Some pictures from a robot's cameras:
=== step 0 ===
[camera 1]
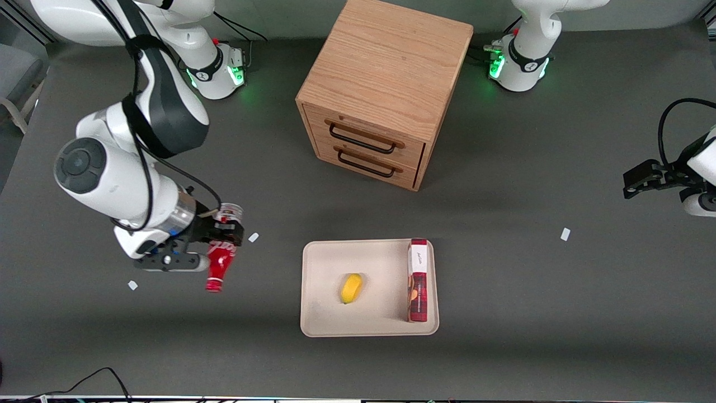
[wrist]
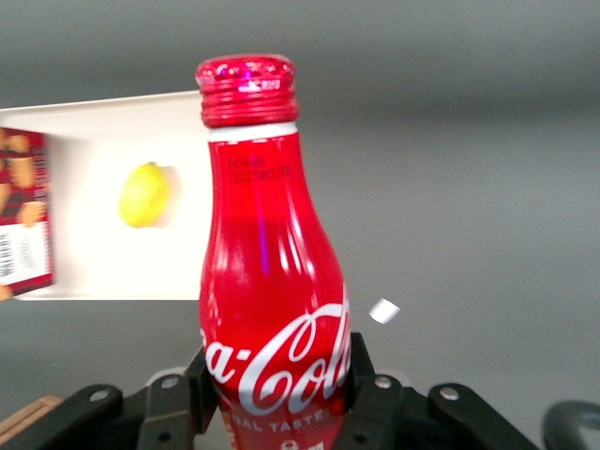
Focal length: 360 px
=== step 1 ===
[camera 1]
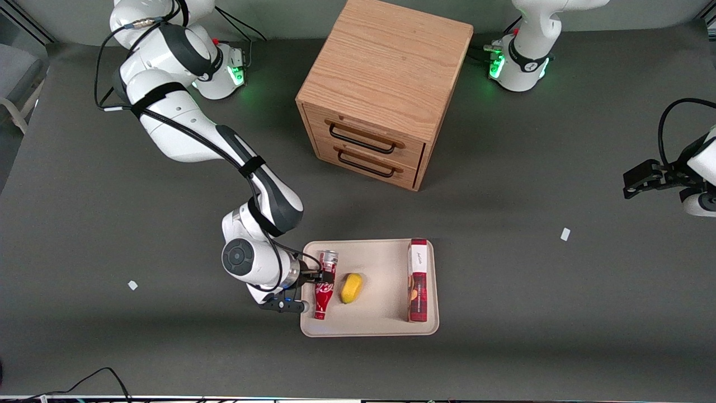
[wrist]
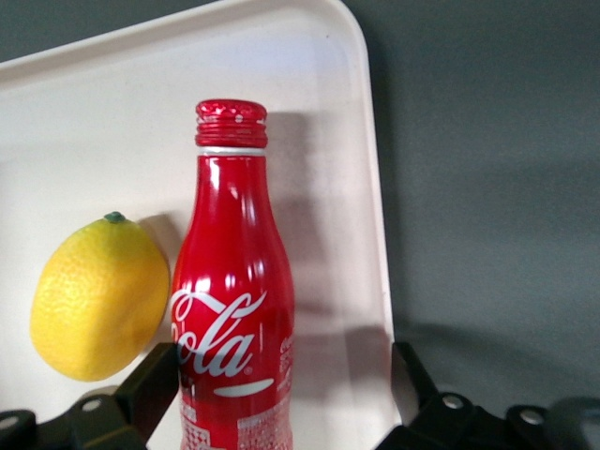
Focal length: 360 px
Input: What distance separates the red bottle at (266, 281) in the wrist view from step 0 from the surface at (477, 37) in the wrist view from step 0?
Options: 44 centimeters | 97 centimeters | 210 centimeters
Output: 44 centimeters
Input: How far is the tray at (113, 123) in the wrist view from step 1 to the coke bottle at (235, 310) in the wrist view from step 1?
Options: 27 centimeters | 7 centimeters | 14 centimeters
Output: 14 centimeters
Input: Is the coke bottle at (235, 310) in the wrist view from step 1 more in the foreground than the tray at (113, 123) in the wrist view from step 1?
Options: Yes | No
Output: Yes
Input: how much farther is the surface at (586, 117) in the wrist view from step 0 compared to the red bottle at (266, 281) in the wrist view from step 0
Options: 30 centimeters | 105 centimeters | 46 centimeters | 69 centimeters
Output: 30 centimeters
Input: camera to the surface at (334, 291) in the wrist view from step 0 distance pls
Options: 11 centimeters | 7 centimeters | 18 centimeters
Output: 11 centimeters
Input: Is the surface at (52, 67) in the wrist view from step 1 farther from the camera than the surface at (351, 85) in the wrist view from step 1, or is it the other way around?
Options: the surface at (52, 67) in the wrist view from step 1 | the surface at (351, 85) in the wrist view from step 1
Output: the surface at (52, 67) in the wrist view from step 1
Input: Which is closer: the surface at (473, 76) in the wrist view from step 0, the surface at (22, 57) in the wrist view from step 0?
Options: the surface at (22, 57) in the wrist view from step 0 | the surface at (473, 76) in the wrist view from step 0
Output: the surface at (473, 76) in the wrist view from step 0
